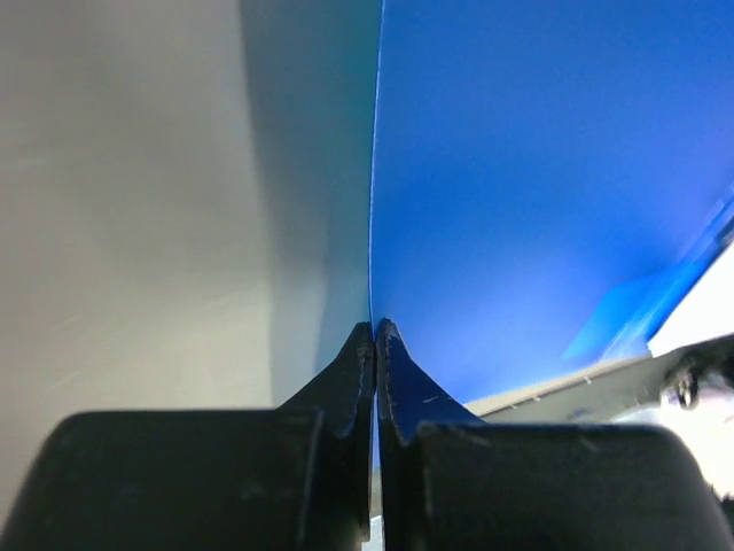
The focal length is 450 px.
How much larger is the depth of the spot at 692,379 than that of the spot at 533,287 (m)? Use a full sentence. The distance from the camera to the spot at 692,379 minus the distance to the spot at 533,287 comes out to 0.225 m.
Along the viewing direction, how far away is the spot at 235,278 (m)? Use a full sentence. The depth of the spot at 235,278 is 0.143 m.
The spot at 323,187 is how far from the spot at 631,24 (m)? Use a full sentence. The estimated distance from the spot at 323,187 to the spot at 631,24 is 0.105 m.
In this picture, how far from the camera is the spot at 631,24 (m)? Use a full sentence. The camera sees the spot at 631,24 at a depth of 0.134 m.
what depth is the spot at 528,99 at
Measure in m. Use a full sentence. The distance from the camera to the spot at 528,99 is 0.138 m.
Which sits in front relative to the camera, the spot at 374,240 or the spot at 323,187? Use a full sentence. The nearer to the camera, of the spot at 374,240 and the spot at 323,187, is the spot at 323,187.
